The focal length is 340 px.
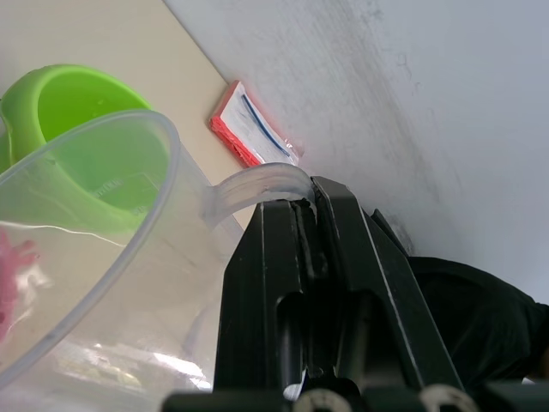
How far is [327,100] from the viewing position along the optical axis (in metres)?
0.652

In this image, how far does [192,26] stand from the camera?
23.74 inches

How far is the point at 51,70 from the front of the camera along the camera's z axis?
0.680 feet

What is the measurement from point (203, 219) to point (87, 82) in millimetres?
199

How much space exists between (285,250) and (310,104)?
0.636 metres

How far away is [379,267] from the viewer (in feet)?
0.200

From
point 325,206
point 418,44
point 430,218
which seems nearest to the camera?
point 325,206

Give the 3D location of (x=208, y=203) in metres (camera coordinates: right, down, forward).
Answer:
(-0.019, 0.000, 0.095)

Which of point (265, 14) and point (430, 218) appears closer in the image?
point (265, 14)

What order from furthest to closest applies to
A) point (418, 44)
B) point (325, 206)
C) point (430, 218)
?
point (430, 218) → point (418, 44) → point (325, 206)

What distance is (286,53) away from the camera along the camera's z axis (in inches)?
23.75

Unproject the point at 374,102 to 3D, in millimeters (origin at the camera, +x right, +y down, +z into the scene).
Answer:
(192, -193, 644)

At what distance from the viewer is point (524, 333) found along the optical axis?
2.599 feet

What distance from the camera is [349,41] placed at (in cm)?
57.8

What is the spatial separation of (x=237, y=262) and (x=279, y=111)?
650mm

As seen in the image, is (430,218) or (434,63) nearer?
(434,63)

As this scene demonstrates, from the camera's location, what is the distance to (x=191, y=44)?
0.631 meters

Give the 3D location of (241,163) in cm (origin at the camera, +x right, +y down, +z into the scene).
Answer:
(-5.9, -7.1, 60.2)

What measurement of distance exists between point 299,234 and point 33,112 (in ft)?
0.611

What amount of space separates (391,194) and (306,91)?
0.314m

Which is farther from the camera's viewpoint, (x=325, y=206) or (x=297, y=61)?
(x=297, y=61)

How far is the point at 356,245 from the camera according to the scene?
0.063 meters

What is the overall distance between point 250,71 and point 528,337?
881 mm
